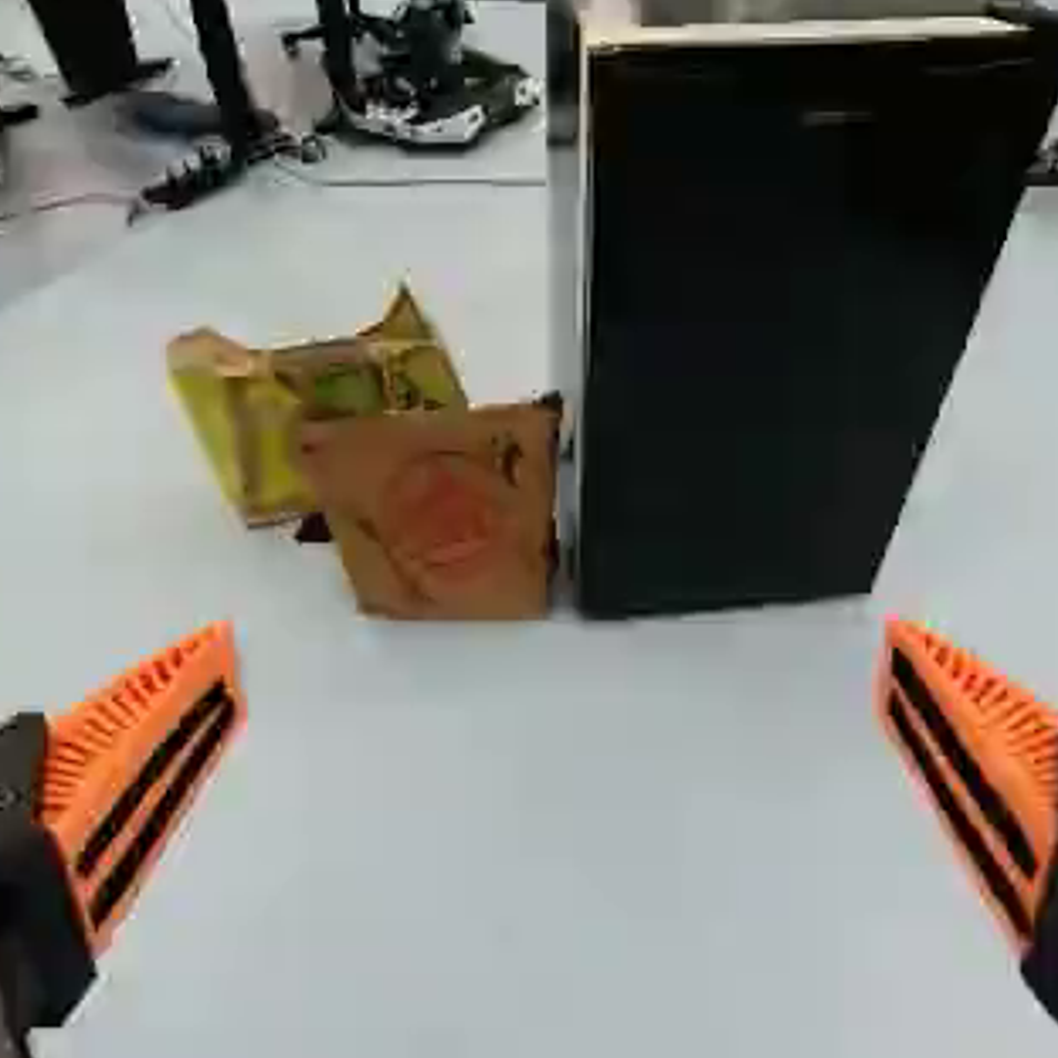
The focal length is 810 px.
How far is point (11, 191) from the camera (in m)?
2.471
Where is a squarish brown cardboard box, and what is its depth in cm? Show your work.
Pixel: (445, 513)
Edge pixels: (331, 527), (554, 507)
Size in the image = sqrt((554 - 331)^2 + (527 - 507)^2) = 224 px
Actual size ≈ 31.8 cm
Depth = focal length * actual size / size in the image = 810 * 31.8 / 224 = 115.0 cm
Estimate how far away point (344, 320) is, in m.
1.872
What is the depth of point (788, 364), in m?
0.940
